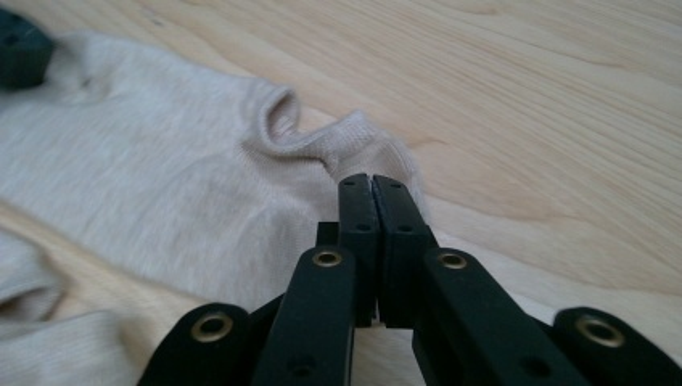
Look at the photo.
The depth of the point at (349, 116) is 11.9 centimetres.
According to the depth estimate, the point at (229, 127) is 11.7 centimetres from the camera.
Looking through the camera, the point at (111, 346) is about 9.0 centimetres away.
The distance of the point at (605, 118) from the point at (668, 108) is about 3.2 centimetres.
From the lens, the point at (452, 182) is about 12.6 centimetres away.
